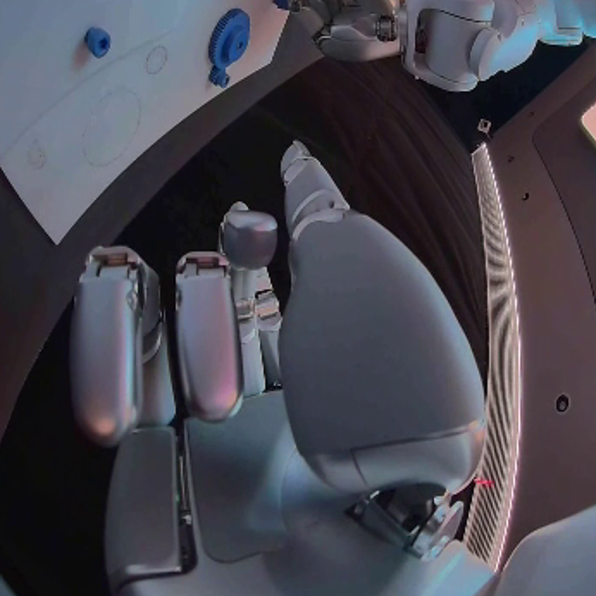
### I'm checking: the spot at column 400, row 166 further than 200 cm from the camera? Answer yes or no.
no

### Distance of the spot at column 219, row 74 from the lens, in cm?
It's 20.7 cm away.

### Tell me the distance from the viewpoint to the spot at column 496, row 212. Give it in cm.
158.1 cm.

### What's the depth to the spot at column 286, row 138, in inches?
It's about 25.9 in away.

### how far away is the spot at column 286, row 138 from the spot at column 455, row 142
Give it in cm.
They're about 249.4 cm apart.

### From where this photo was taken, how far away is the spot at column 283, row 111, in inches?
Looks like 27.0 in.

